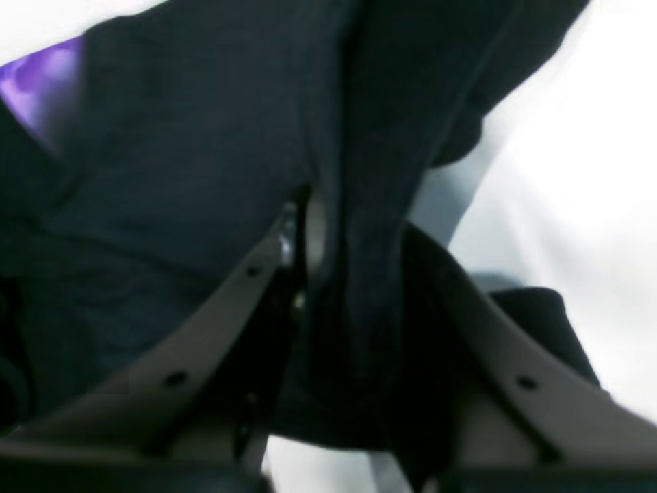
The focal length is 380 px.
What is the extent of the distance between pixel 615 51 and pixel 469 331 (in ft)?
0.431

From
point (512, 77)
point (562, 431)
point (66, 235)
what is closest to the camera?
point (562, 431)

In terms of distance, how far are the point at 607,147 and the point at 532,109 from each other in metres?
0.030

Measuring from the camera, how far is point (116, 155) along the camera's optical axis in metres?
0.177

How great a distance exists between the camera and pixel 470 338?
2.56 inches

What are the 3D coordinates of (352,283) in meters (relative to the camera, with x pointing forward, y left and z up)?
(0.098, -0.007, -0.010)

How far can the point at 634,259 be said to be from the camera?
0.443 ft

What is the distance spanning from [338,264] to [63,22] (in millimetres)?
188

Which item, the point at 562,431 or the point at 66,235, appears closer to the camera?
the point at 562,431

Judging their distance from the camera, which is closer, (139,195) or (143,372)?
(143,372)

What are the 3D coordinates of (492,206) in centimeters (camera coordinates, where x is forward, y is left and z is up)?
(14.5, -6.5, 1.6)

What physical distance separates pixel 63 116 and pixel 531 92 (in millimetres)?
202

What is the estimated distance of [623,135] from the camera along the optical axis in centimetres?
13.1

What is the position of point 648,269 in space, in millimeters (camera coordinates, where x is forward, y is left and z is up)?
(134, -121, -9)

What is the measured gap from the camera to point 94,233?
182 mm

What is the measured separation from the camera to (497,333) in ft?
0.216

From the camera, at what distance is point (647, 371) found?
140 millimetres

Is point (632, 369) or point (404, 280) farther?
point (632, 369)

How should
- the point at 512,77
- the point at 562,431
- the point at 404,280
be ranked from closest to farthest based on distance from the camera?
the point at 562,431, the point at 404,280, the point at 512,77

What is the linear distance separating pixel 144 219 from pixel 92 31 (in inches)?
3.46

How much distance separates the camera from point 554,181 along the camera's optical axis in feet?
0.452

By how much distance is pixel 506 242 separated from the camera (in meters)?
0.146

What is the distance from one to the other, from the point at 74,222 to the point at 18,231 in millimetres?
35
